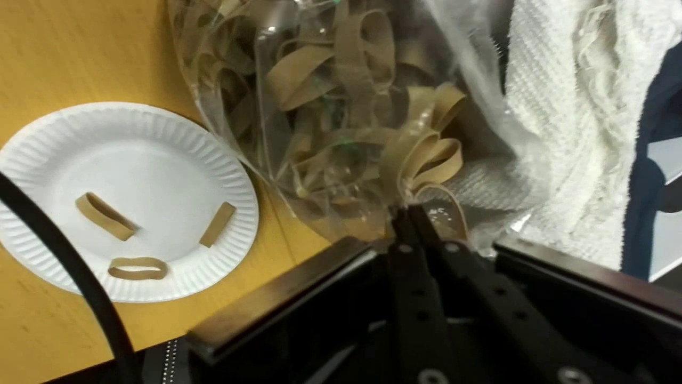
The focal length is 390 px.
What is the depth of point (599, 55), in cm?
25.9
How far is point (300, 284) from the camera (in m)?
0.105
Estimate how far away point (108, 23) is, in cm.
28.8
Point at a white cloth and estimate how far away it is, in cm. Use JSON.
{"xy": [588, 44], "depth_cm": 25.8}
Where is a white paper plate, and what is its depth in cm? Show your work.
Pixel: (121, 151)
Edges: (69, 107), (218, 280)
Size in pixels = sqrt((218 - 69)^2 + (280 - 107)^2) = 228 px
Physical size ≈ 21.6 cm
Depth = focal length * physical size / size in pixels = 390 * 21.6 / 228 = 36.9 cm
